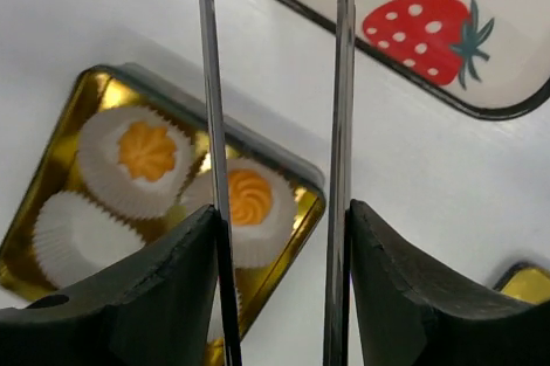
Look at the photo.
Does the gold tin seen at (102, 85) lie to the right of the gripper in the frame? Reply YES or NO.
NO

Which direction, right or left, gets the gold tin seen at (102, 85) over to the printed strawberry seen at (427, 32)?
right

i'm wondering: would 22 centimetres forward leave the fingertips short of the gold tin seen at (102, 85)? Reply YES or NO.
NO

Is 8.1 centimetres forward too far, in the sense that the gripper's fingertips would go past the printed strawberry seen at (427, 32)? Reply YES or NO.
NO

